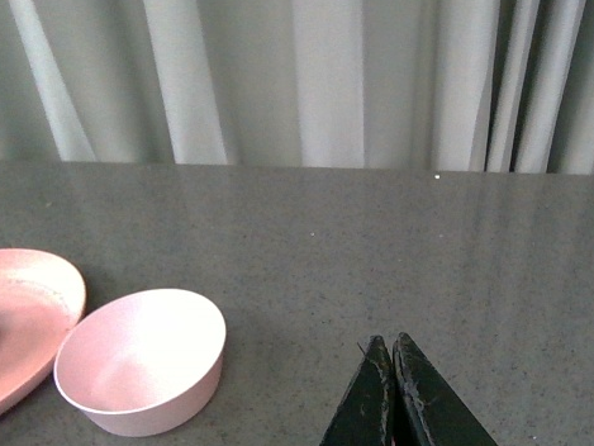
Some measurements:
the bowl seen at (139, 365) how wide 4.7 inches
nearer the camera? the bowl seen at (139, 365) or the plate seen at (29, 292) the bowl
